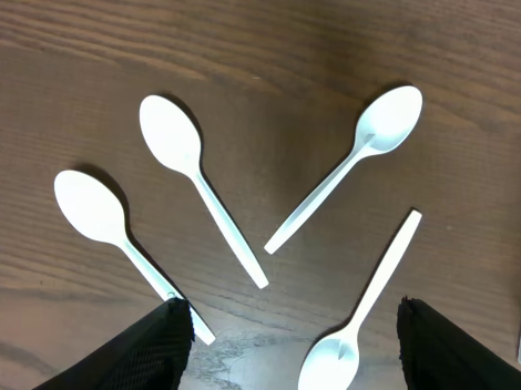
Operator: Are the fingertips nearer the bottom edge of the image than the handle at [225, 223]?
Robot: Yes.
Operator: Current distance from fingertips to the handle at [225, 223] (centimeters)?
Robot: 18.9 cm, roughly.
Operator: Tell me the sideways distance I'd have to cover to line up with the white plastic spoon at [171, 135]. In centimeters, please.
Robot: Just about 9.1 cm to the left.
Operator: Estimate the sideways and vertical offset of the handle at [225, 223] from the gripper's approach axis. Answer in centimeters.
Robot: It's 5.0 cm to the left and 7.2 cm down in the gripper's frame.
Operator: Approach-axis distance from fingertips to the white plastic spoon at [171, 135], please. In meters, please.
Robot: About 0.194 m along the axis.
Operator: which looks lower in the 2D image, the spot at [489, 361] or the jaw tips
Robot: The spot at [489, 361] is lower in the 2D image.
